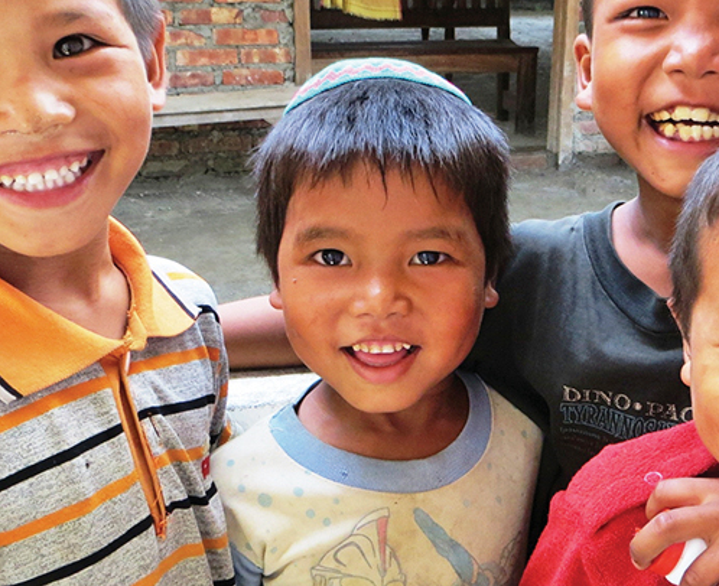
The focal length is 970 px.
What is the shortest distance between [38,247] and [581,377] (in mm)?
609

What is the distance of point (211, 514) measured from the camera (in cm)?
102

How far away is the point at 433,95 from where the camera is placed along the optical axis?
115cm

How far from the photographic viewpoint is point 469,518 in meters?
1.08

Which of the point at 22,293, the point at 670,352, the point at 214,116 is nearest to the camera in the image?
the point at 22,293

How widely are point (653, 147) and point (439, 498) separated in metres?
0.49

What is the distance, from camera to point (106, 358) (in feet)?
3.11

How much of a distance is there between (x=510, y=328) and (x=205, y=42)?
5.09 m

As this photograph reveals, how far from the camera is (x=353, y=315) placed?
3.44ft

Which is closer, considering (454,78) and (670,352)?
(670,352)

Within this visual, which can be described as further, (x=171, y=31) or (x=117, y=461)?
(x=171, y=31)

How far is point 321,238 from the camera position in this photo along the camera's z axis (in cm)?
108

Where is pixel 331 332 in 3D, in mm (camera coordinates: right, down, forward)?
(-30, 44, 1066)

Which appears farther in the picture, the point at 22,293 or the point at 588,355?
the point at 588,355

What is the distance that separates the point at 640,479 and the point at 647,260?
323 mm

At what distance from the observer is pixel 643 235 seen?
120 cm

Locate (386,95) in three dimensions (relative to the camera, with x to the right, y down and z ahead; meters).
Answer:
(0.03, -0.23, 1.13)

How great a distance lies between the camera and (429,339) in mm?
1057

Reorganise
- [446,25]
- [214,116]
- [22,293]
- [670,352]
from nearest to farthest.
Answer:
1. [22,293]
2. [670,352]
3. [214,116]
4. [446,25]

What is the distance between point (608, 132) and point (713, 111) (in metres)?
0.16

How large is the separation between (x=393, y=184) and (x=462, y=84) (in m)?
8.57

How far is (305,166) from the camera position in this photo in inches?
42.9

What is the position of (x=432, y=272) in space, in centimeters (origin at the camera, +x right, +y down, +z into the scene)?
(8, -2, 107)
